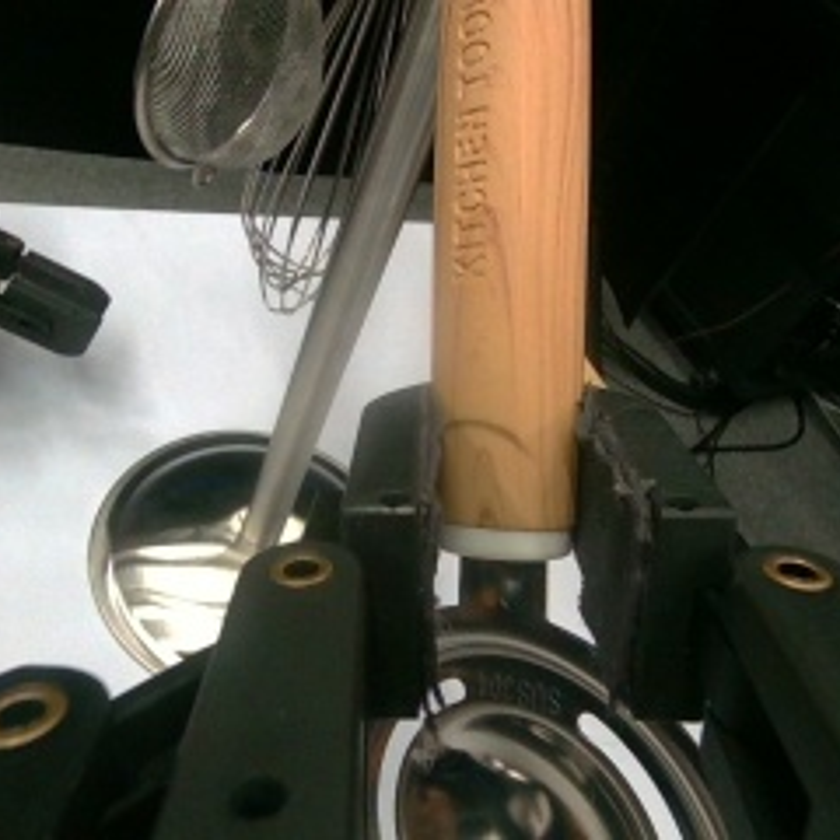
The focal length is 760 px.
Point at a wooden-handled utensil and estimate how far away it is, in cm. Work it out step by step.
Position in the image: (512, 264)
Endpoints: (435, 281), (586, 281)
Size in pixels = 586 - 435 = 151 px
Physical size ~ 2.0 cm
Distance from the camera = focal length * physical size / size in pixels = 760 * 2.0 / 151 = 10.1 cm
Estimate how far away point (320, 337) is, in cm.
26.3
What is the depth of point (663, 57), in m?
1.369
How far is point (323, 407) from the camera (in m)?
0.289
